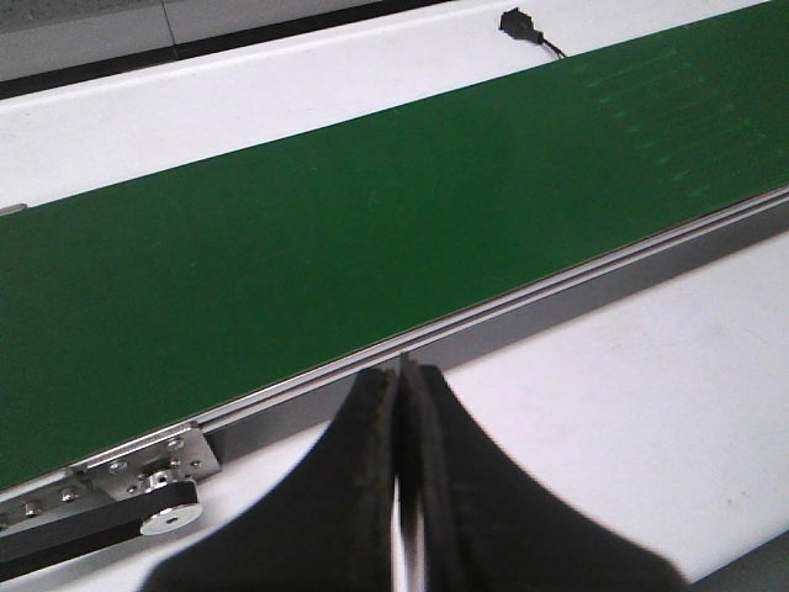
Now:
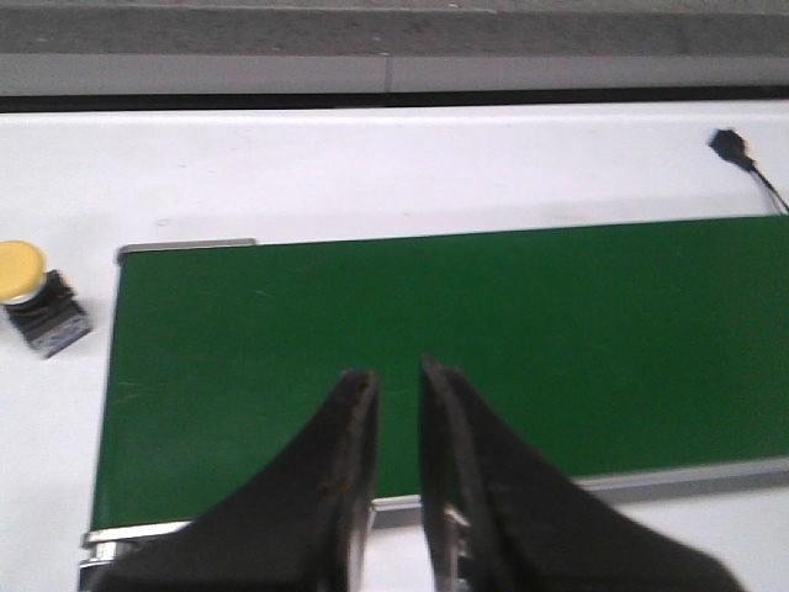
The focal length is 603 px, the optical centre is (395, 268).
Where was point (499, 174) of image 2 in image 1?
[305, 98]
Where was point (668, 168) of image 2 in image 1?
[466, 58]
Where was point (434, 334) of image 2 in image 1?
[240, 245]
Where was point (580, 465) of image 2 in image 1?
[403, 324]
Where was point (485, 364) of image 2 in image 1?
[297, 259]
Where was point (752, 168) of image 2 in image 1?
[542, 40]
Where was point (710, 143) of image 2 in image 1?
[501, 27]
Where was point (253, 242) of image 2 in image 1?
[24, 206]
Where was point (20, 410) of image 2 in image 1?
out of view
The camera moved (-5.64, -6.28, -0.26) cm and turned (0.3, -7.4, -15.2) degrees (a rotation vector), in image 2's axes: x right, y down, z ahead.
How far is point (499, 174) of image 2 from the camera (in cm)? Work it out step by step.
Same point in image 1: (305, 98)
Lens distortion: small
Corrected for the turn = (305, 98) rotated by (-0.3, 7.4, 15.2) degrees = (429, 95)
Disparity in y = 95 - 174 = -79 px
Pixels from centre = 95 - 268 = -173 px
Depth = (focal length * move down - pixels from centre * move ahead) / disparity = (603 * (-6.28) - (-173) * (-0.26)) / (-79) = (-3786.84 - 44.98) / (-79) = -3831.82 / (-79) = 48.5 cm
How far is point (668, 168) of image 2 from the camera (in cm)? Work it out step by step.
Same point in image 1: (466, 58)
Lens distortion: small
Corrected for the turn = (466, 58) rotated by (-0.3, 7.4, 15.2) degrees = (600, 92)
Disparity in y = 92 - 168 = -76 px
Pixels from centre = 92 - 268 = -176 px
Depth = (focal length * move down - pixels from centre * move ahead) / disparity = (603 * (-6.28) - (-176) * (-0.26)) / (-76) = (-3786.84 - 45.76) / (-76) = -3832.6 / (-76) = 50.4 cm
